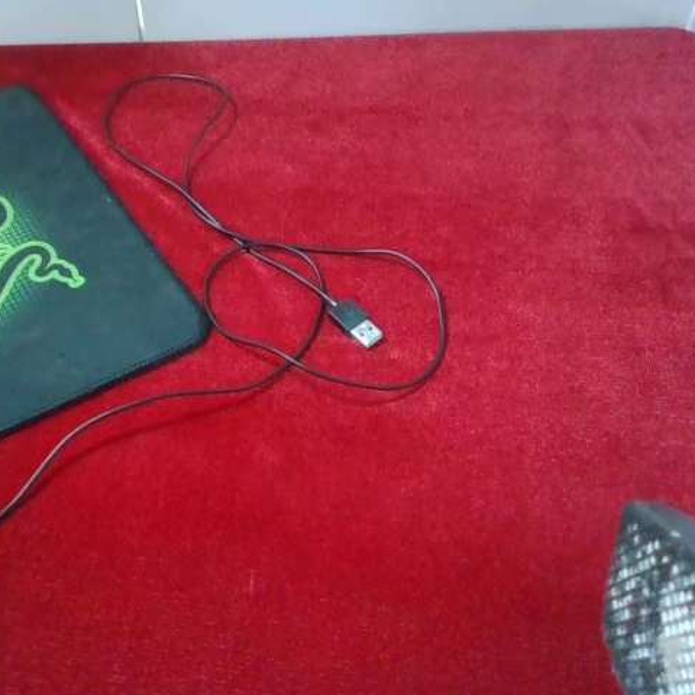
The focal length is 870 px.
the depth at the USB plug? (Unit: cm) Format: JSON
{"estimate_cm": 46.2}

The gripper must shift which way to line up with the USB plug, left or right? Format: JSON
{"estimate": "right"}

